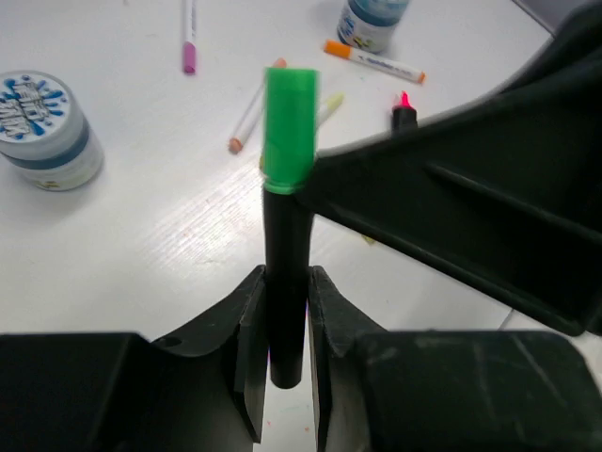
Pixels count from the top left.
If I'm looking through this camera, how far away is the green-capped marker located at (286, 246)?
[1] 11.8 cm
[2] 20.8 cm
[1] 11.8 cm
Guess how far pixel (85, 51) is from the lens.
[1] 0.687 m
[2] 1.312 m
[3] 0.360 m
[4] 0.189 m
[3] 0.360 m
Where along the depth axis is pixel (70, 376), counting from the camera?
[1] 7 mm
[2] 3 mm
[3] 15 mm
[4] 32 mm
[4] 32 mm
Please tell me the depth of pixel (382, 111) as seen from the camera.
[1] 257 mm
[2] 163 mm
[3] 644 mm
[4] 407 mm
[4] 407 mm
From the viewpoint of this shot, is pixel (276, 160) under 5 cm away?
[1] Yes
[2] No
[2] No
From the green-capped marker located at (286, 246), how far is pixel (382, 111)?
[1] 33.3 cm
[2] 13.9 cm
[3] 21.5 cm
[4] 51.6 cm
[1] 33.3 cm
